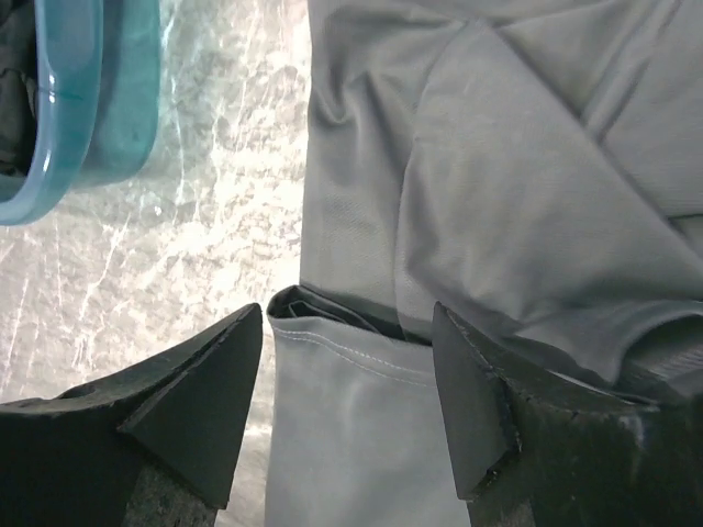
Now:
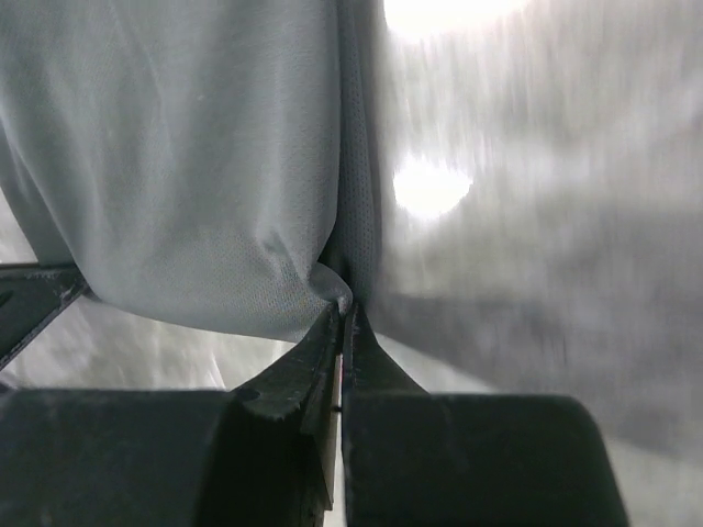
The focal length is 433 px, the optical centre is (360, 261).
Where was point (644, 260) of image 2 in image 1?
out of view
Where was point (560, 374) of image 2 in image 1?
out of view
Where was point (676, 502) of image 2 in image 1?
out of view
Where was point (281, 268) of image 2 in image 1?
out of view
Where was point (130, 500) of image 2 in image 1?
on the gripper
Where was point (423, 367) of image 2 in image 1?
out of view
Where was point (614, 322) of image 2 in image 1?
out of view
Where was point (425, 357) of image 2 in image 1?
out of view
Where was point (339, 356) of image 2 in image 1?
on the gripper
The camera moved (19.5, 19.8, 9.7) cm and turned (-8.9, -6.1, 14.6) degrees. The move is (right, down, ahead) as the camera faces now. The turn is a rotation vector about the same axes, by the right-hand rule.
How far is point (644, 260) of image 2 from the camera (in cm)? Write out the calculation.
Match in image 1: out of view, so can't triangulate
Depth ≈ 10.0 cm
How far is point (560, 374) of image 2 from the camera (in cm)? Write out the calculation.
Match in image 1: out of view, so can't triangulate
Depth ≈ 12.3 cm
